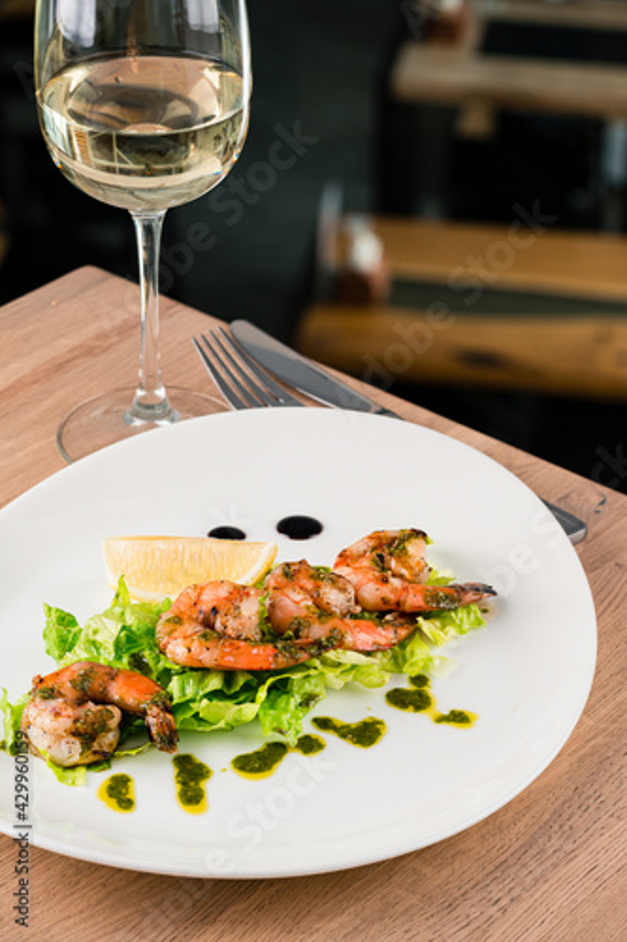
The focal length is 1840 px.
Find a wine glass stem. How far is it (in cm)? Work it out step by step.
Position in the image: (149, 326)
Opposite edges: (147, 213), (151, 421)
Apparent size = sqrt((151 - 147)**2 + (421 - 213)**2) = 208 px
Physical size ~ 9.4 cm
Distance from the camera = focal length * physical size / apparent size = 1840 * 9.4 / 208 = 83.2 cm
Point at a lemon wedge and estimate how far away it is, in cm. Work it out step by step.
Position in the image: (183, 562)
Opposite edges: (106, 566), (273, 558)
Apparent size = sqrt((273 - 106)**2 + (566 - 558)**2) = 167 px
Physical size ~ 6.5 cm
Distance from the camera = focal length * physical size / apparent size = 1840 * 6.5 / 167 = 71.6 cm
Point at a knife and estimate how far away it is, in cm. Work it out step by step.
Position in the image: (339, 392)
Opposite edges: (234, 332), (584, 535)
Apparent size = sqrt((584 - 234)**2 + (535 - 332)**2) = 405 px
Physical size ~ 19.0 cm
Distance from the camera = focal length * physical size / apparent size = 1840 * 19.0 / 405 = 86.3 cm
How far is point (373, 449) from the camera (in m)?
0.780
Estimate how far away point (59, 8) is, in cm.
73.2
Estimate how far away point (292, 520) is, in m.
0.751
